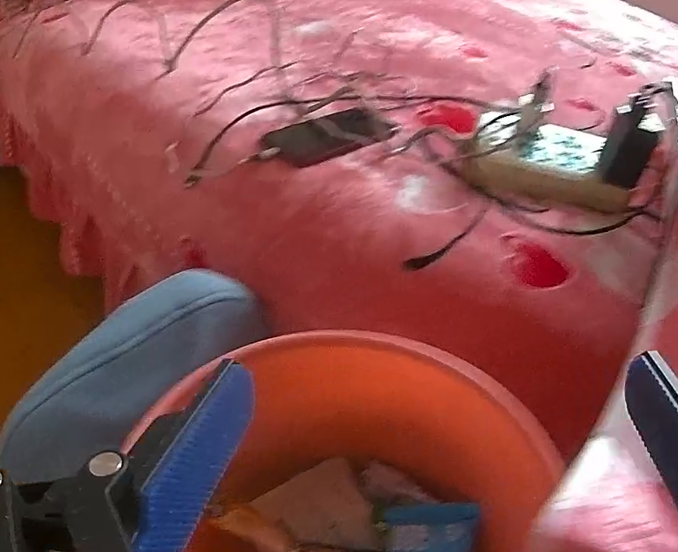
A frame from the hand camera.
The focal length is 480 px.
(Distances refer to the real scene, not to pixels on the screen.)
The spot at pixel (290, 46) and the spot at pixel (150, 130): distance?
0.277 metres
Report the depth difference of the spot at pixel (171, 199) with respect to the spot at pixel (544, 535).
0.308 metres
When you look at this picture and think about how far things are from the camera, which would you say is nearer, the spot at pixel (150, 130) or the spot at pixel (448, 335)?
the spot at pixel (448, 335)
From this vantage point, how far off is the spot at pixel (190, 445)?
0.089 metres
